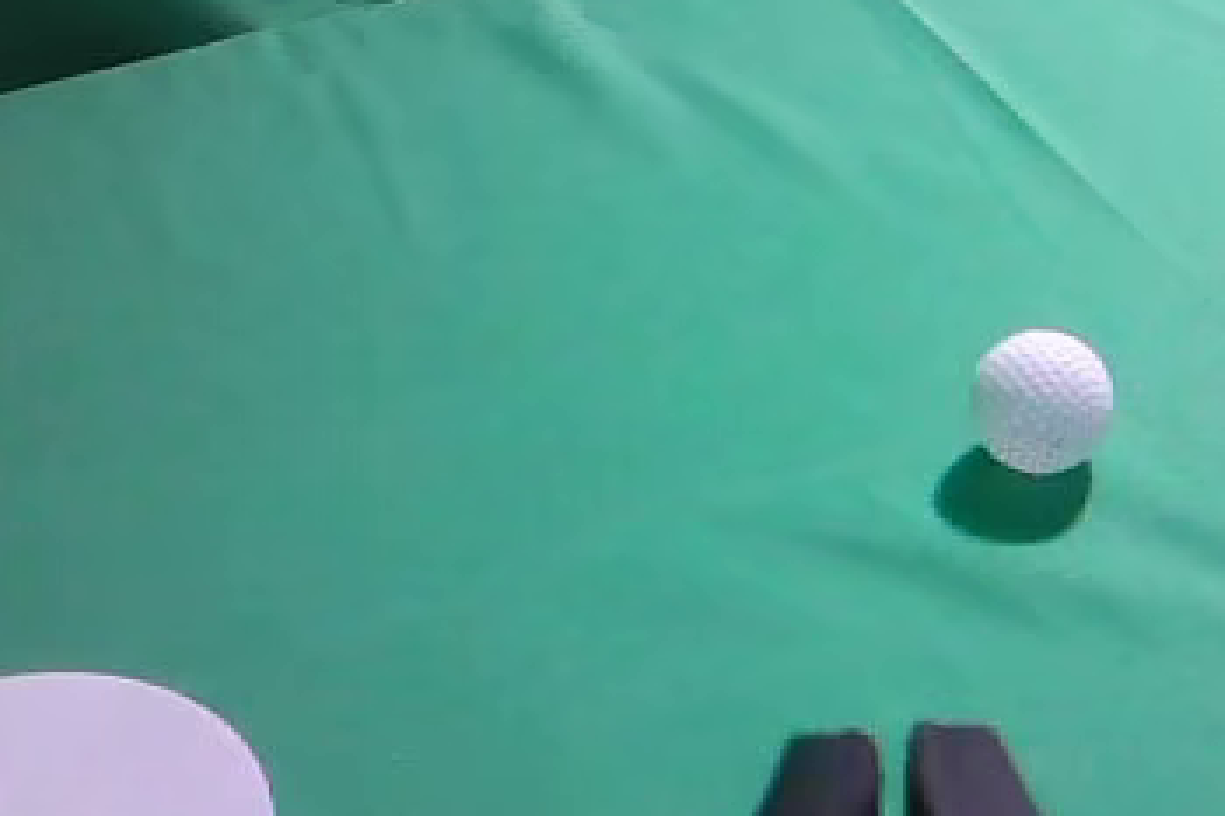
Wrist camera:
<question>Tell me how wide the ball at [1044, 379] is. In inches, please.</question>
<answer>Something like 1.5 in.</answer>
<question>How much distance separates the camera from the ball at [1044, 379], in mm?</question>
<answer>Somewhere near 461 mm.</answer>
